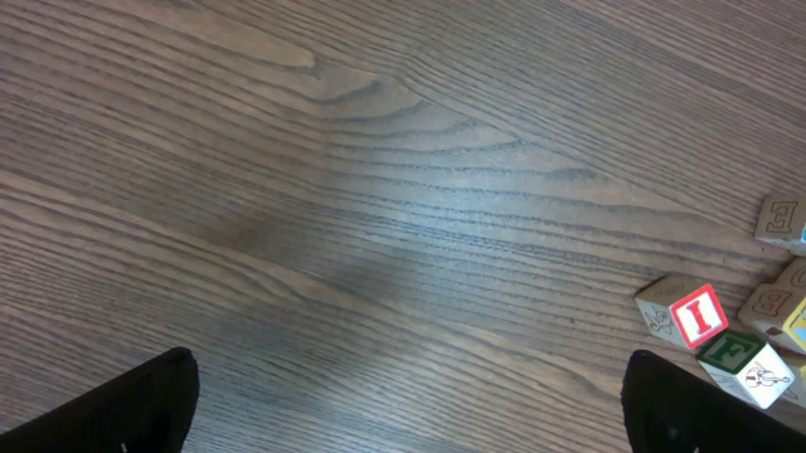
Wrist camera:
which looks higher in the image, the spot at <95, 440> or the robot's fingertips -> the robot's fingertips
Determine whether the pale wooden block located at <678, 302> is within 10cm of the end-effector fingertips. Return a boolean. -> false
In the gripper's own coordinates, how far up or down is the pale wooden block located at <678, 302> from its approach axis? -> down by 7.1cm
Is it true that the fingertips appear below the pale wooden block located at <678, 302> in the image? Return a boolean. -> true
